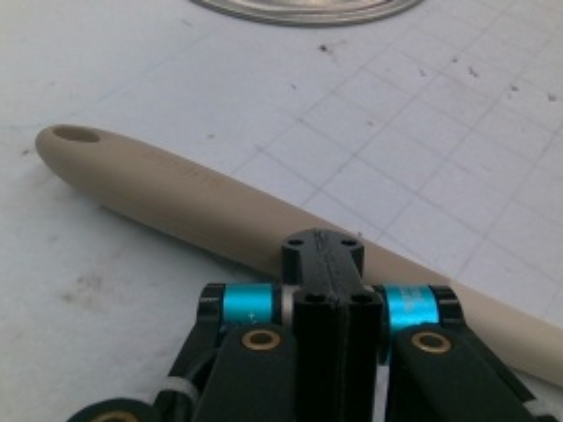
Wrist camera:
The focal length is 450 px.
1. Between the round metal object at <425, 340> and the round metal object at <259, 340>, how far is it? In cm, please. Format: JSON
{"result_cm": 2.7}
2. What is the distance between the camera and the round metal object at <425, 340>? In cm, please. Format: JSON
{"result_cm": 7.4}
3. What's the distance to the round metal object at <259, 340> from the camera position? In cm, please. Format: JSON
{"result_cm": 7.5}
